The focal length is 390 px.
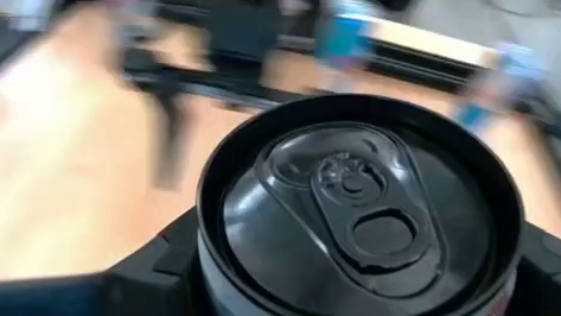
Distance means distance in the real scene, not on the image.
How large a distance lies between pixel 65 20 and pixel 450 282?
60.7 centimetres

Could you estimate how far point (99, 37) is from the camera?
521mm

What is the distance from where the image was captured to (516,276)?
0.068 meters

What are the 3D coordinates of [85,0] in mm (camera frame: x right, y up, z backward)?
(-289, 234, -572)

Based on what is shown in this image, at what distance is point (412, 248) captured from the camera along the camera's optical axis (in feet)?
0.225

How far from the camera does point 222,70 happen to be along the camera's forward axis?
28.4 centimetres

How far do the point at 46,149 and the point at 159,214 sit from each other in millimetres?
136

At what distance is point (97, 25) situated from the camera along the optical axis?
0.538m

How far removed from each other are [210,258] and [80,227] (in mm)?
321

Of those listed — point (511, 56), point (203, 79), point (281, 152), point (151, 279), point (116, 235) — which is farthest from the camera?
point (511, 56)

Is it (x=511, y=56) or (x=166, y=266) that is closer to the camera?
(x=166, y=266)

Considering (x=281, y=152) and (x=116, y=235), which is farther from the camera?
(x=116, y=235)

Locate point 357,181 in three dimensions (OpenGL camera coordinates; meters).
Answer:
(0.016, -0.005, -0.078)

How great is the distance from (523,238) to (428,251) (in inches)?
0.65

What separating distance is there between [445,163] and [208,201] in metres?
0.051

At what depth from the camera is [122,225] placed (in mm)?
350

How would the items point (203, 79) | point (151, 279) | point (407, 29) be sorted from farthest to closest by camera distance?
point (407, 29) → point (203, 79) → point (151, 279)

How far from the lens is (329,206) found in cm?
7.4

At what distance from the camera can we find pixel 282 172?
0.081 meters

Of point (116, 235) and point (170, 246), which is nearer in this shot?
point (170, 246)

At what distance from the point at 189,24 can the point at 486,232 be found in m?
0.576

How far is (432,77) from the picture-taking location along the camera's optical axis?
589 millimetres

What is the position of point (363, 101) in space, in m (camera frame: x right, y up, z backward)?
(0.020, 0.014, -0.092)
